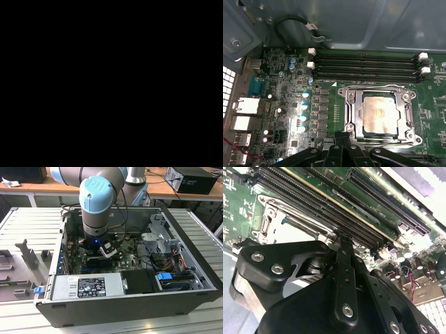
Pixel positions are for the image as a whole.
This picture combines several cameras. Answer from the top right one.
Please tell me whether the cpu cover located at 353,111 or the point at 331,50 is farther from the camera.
The point at 331,50 sits farther back.
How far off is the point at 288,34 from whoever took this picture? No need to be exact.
It's roughly 17 centimetres from the lens.
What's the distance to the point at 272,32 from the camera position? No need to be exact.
Close to 16 centimetres.
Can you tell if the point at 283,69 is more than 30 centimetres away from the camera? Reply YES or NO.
NO
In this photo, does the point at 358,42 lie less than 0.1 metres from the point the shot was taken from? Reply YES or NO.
NO
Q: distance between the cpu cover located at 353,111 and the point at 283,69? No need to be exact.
Roughly 11 centimetres.
